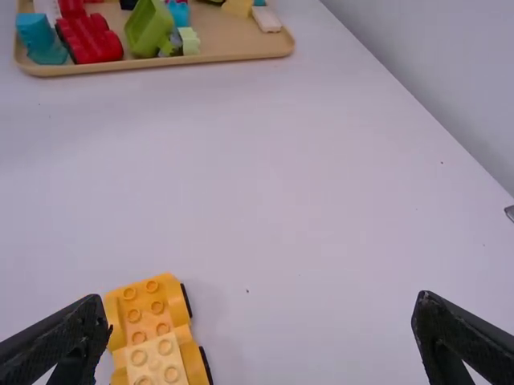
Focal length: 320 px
Is the lighter yellow block seen at (x=155, y=363) at a distance of less than 2 inches from the tips of the gripper fingers?
Answer:
No.
